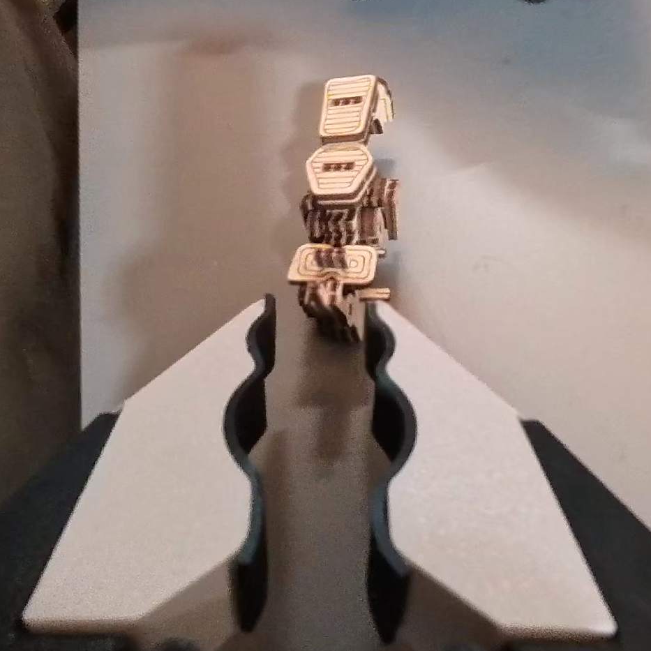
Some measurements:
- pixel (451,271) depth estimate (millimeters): 182
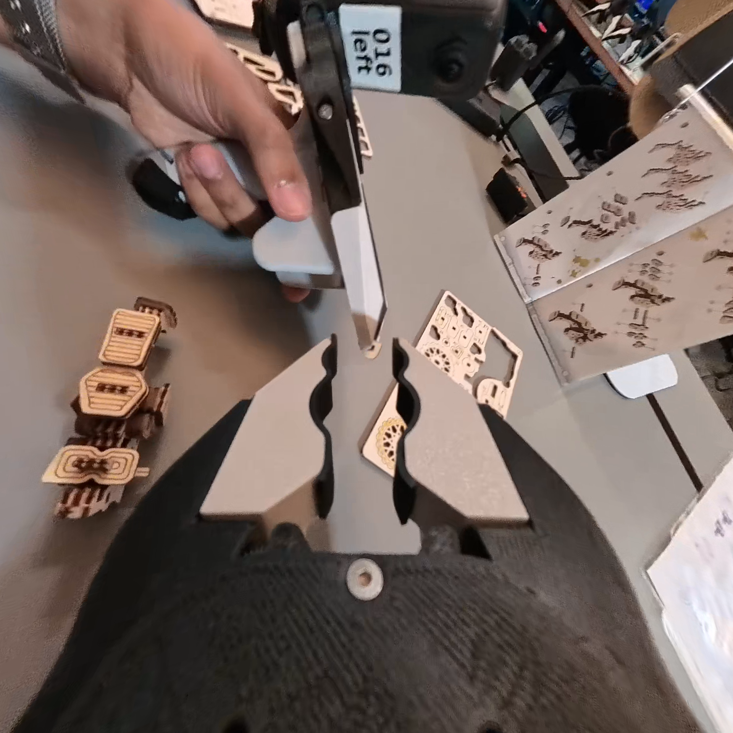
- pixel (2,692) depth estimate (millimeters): 100
